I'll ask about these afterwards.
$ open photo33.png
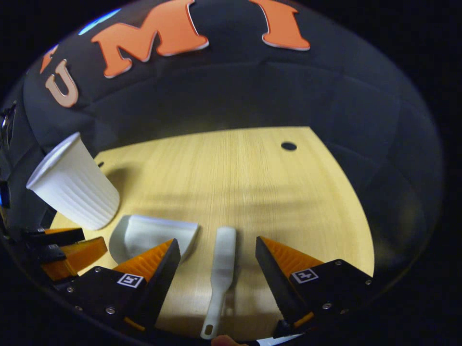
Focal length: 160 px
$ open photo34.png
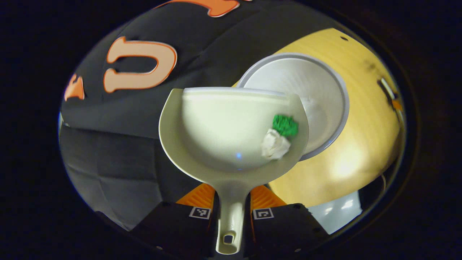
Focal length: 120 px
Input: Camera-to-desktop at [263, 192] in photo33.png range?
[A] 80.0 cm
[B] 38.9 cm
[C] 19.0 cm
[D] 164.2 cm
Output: [B] 38.9 cm
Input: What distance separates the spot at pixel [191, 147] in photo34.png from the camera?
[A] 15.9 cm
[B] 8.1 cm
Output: [A] 15.9 cm
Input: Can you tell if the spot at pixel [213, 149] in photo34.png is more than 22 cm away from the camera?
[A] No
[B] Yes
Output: [A] No
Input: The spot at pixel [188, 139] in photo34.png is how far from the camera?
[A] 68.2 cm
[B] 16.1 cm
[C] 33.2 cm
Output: [B] 16.1 cm
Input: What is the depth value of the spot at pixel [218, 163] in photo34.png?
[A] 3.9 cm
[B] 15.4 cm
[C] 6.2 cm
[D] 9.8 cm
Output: [B] 15.4 cm
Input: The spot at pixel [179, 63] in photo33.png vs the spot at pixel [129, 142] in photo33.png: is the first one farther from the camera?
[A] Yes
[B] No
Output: [B] No
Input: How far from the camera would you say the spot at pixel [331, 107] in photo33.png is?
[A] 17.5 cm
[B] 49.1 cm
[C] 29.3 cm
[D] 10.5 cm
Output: [B] 49.1 cm
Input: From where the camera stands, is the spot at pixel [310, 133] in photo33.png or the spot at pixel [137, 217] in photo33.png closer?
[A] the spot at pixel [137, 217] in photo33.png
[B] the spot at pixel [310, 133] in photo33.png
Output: [A] the spot at pixel [137, 217] in photo33.png
